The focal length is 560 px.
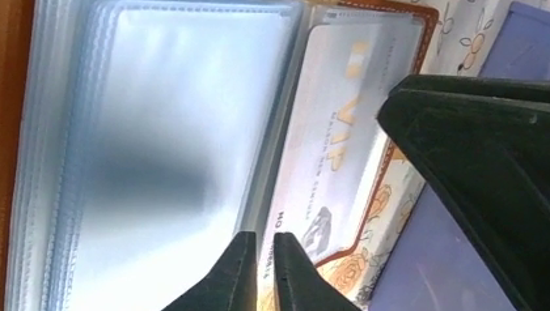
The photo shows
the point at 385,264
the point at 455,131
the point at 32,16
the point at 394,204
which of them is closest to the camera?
the point at 32,16

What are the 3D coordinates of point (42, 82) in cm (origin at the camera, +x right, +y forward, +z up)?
(-4.4, 10.7, 1.4)

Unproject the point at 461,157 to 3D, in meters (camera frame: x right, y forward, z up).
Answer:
(0.056, 0.170, -0.001)

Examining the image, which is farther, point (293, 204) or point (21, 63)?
point (293, 204)

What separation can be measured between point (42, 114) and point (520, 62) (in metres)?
0.203

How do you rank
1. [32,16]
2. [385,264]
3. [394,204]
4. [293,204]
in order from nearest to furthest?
[32,16] < [293,204] < [394,204] < [385,264]

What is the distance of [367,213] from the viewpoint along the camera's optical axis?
0.242 metres

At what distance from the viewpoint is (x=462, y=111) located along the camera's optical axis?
0.539 feet

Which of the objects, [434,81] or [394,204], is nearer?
[434,81]

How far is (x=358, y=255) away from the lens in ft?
0.848

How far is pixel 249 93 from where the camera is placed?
0.148 m

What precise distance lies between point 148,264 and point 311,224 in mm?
75

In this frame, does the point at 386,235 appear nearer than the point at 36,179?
No

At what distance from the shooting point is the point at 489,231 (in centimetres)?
17.1

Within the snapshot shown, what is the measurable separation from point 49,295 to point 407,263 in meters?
0.194

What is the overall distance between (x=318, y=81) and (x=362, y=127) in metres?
0.040

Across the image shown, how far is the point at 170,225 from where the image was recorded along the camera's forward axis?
0.148 meters

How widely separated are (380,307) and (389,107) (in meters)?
0.154

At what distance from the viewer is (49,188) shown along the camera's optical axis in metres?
0.118

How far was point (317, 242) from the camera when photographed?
220 millimetres

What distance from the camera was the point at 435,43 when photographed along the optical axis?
0.709 feet

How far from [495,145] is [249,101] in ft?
0.241

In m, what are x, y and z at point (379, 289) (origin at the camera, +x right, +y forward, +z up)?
(0.054, 0.292, -0.070)
